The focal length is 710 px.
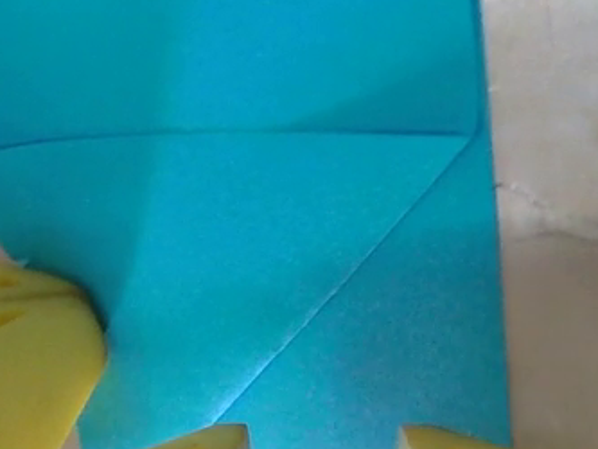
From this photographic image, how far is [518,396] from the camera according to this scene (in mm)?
86

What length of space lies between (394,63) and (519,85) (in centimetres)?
1.4

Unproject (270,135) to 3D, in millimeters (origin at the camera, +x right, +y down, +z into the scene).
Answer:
(-4, -12, 93)

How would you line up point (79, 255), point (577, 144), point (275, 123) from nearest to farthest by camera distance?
point (577, 144)
point (275, 123)
point (79, 255)

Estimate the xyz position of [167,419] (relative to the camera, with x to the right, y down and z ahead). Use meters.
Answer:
(-0.024, 0.036, 0.134)

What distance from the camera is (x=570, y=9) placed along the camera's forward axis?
6.5 cm

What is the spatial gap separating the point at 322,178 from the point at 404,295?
1.8 cm

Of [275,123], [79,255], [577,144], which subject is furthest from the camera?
[79,255]

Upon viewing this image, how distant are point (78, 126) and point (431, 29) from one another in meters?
0.07

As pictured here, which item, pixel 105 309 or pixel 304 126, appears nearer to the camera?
pixel 304 126

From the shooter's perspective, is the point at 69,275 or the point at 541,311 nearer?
the point at 541,311

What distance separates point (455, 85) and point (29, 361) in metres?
0.08

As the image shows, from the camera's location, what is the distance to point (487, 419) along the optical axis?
0.09 metres

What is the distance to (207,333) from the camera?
0.385 ft

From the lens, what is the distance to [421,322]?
0.09 m

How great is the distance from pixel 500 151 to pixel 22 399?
0.284 feet

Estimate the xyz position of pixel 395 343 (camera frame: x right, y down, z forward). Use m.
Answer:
(0.013, 0.016, 0.094)

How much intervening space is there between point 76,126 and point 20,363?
0.04m

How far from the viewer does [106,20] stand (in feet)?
0.34

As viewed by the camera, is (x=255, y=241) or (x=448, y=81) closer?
(x=448, y=81)

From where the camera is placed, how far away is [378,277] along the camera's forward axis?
0.09 meters

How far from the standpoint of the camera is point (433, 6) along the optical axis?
0.07m

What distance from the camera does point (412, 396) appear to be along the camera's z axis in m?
0.10
